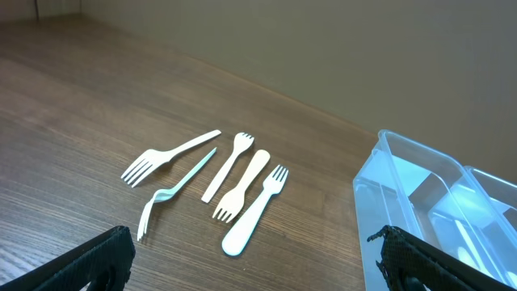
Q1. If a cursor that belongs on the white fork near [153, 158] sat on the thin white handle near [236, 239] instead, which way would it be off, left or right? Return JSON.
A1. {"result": "right"}

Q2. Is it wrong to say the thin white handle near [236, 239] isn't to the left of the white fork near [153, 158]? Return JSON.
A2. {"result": "no"}

